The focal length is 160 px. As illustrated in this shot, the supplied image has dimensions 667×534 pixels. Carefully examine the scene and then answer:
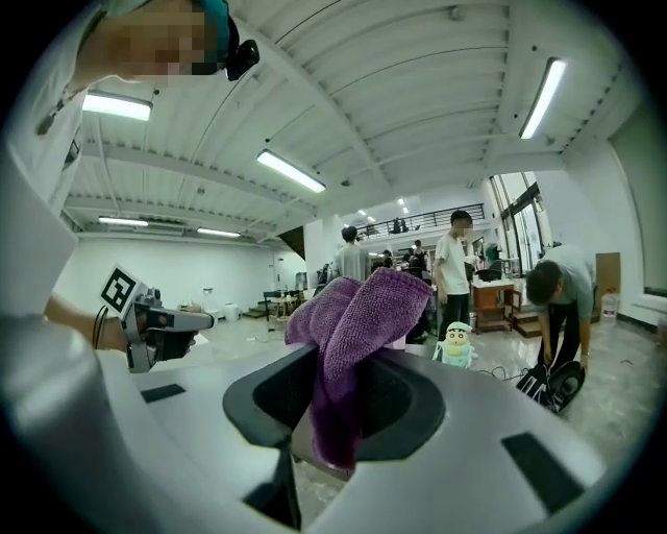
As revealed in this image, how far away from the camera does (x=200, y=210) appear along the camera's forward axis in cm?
287.3

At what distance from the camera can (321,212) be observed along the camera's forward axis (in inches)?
149.53

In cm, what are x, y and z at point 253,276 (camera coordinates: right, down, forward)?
(-295.5, 40.2, 534.2)

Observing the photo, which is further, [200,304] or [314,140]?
[200,304]

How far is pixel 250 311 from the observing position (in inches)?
195.84

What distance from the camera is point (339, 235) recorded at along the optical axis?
148.94 inches

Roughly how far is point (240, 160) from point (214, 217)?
214.6cm

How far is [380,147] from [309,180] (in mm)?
1161

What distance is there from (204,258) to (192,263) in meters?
0.413

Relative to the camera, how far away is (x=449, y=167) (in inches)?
87.55

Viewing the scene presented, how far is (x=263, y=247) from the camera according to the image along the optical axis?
5.650 m

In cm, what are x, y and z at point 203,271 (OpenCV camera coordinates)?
(-400.6, 17.9, 399.3)

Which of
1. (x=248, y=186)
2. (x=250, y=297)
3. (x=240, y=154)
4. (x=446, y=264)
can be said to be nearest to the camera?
(x=446, y=264)

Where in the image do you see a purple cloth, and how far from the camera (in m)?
(360, 313), 0.075 m

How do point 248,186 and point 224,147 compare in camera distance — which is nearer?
point 224,147

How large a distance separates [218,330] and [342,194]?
4701 millimetres

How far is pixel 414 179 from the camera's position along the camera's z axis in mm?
2591

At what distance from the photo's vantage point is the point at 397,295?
0.078 m
